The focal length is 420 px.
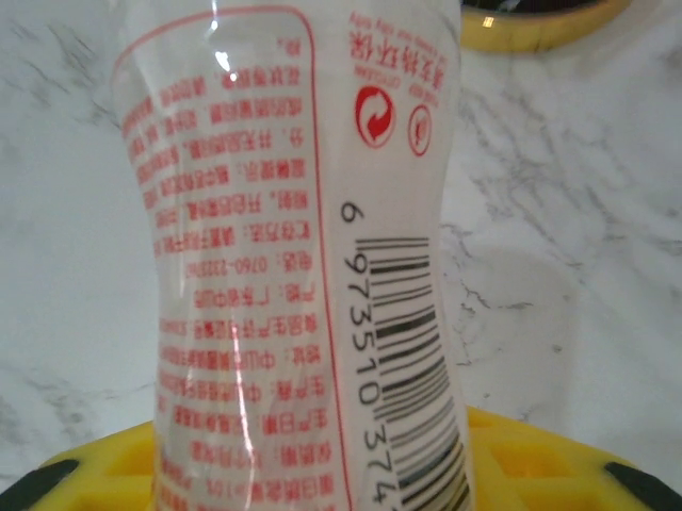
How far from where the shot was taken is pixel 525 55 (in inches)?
7.91

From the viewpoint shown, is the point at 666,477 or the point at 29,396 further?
the point at 29,396

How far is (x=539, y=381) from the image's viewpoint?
17.2 centimetres

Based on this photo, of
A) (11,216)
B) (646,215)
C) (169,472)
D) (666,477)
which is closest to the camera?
(169,472)

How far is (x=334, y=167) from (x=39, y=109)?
0.229m

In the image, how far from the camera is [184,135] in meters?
0.062

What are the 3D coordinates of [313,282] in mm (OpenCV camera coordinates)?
(-4, 3, 59)

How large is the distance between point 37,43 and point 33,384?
179mm

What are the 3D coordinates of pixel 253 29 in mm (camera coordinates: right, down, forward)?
(-13, -33, 60)

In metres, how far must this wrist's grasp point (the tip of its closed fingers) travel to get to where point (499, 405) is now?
0.104

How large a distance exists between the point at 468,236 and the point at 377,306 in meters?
0.134

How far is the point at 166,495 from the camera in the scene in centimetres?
5.5

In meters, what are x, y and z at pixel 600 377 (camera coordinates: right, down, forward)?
(0.106, 0.048, 0.170)

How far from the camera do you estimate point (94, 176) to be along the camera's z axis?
8.11 inches

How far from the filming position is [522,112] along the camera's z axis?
195 mm

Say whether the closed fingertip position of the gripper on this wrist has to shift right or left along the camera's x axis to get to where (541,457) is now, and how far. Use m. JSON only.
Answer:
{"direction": "right", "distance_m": 0.033}

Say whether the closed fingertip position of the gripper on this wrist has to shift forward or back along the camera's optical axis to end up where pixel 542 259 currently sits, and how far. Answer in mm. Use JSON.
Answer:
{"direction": "forward", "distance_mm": 88}

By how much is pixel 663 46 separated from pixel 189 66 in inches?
9.16

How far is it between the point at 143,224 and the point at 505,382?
17.8 centimetres

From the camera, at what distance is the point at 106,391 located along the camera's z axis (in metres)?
0.184

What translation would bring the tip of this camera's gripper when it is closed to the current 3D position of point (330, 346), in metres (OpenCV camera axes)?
(-0.002, -0.024, -0.035)

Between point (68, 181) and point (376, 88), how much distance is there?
0.655 feet

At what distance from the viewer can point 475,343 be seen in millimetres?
176

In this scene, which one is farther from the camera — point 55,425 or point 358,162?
point 55,425

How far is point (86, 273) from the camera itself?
19.6cm

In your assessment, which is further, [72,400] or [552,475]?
[72,400]

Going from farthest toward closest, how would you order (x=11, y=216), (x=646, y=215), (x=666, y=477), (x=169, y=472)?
1. (x=11, y=216)
2. (x=646, y=215)
3. (x=666, y=477)
4. (x=169, y=472)
